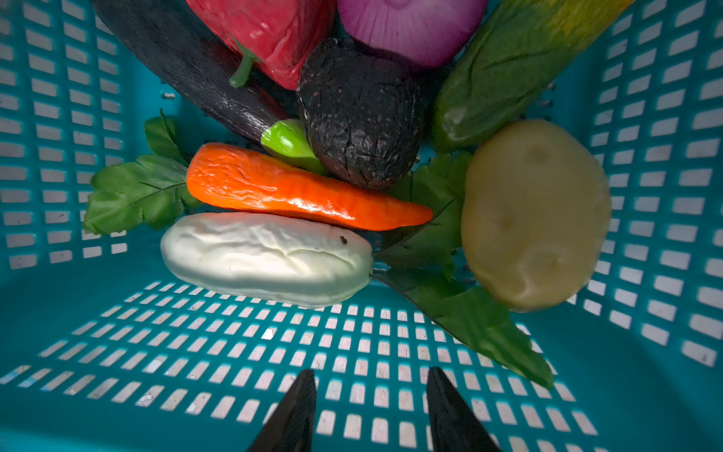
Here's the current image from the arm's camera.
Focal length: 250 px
What horizontal direction, left or right, takes the orange carrot at [304, 191] to the long eggplant at [187, 58] in this picture?
left
Using the wrist camera's axes, express the position of the red pepper at [270, 31] relative to the white radish at [266, 258] as left/right, up/down and forward/back distances. (in metres) Positive means left and up and forward.
-0.010, 0.096, -0.021
If the camera-carrying gripper advances 0.2 metres, do the fingertips travel past the point even with the long eggplant at [187, 58]?
Yes.
Which way does the red pepper at [270, 31] have to go in the picture to reach the orange carrot at [304, 191]? Up or down?
down
